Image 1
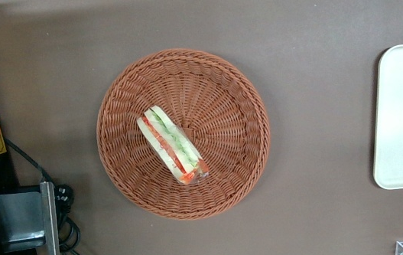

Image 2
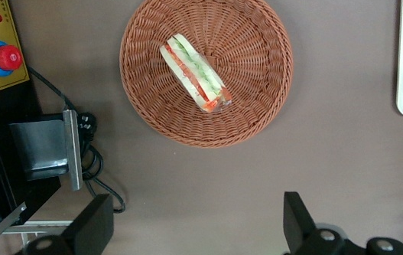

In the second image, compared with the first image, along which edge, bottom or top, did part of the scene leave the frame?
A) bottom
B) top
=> B)
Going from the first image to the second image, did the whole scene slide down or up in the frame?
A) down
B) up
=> B)
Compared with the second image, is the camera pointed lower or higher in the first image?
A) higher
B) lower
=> A)
